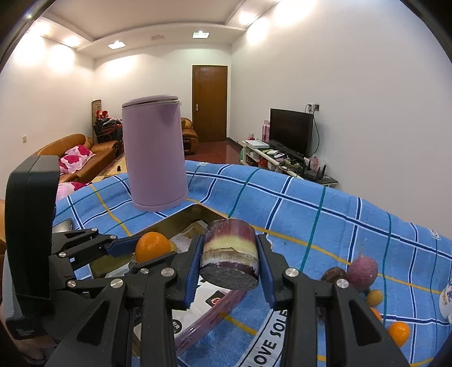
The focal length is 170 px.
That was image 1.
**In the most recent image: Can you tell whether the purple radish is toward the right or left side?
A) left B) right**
B

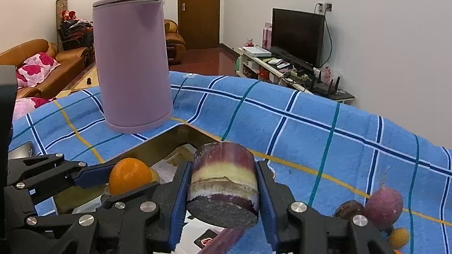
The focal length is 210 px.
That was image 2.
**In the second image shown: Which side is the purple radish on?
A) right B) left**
A

